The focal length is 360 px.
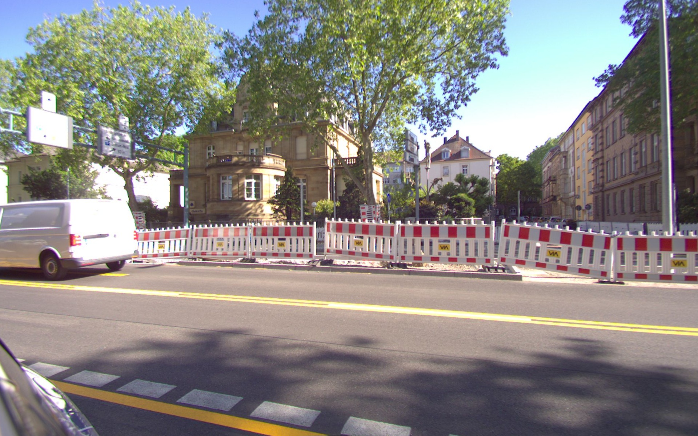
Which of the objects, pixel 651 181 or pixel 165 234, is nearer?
pixel 165 234

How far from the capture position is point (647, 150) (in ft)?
92.6

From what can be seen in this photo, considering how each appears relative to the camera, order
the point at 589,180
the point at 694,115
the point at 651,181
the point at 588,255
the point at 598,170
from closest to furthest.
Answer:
the point at 588,255 → the point at 694,115 → the point at 651,181 → the point at 598,170 → the point at 589,180

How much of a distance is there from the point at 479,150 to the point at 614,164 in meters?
27.1

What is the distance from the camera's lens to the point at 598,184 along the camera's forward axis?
41631 millimetres

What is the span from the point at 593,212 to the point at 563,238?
151 ft

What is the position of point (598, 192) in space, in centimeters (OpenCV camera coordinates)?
(2943, -274, 4188)

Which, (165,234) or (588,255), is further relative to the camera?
(588,255)

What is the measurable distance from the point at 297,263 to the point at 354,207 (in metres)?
15.4

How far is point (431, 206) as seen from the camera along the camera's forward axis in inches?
1059

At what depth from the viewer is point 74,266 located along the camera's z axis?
8525 millimetres

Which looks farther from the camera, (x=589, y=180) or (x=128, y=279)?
(x=589, y=180)

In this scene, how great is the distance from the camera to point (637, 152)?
30.3 meters

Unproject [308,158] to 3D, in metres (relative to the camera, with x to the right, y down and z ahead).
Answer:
(-3.45, -5.51, 35.47)

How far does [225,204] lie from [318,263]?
74.7 feet

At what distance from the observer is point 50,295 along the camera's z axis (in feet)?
23.5

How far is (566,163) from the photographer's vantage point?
6187cm

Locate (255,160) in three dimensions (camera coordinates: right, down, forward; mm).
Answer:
(-8044, -5038, 33118)

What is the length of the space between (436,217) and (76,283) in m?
22.5

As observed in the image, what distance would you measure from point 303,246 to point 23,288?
16151 mm

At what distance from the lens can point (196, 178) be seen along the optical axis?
39454mm

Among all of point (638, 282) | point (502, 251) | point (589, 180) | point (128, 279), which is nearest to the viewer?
point (638, 282)

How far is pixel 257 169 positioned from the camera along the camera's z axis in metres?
33.2
